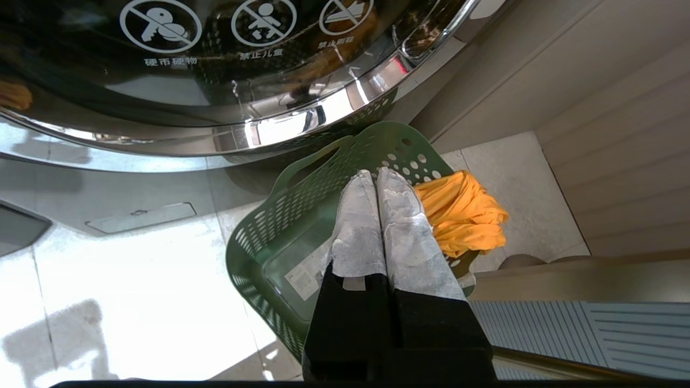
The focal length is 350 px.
Euclidean the orange garment seen at (x=461, y=213)–the beige wall seen at (x=593, y=107): 54.9 cm.
estimated depth of the spot at (x=280, y=354): 72.1 cm.
real distance the spot at (x=332, y=164) to the spot at (x=137, y=244): 43.5 cm.
depth to the orange garment seen at (x=461, y=213): 57.6 cm.
true distance the spot at (x=233, y=91) to the spot at (x=280, y=354): 57.1 cm.
the beige wall seen at (x=593, y=107) camera depth: 84.8 cm.
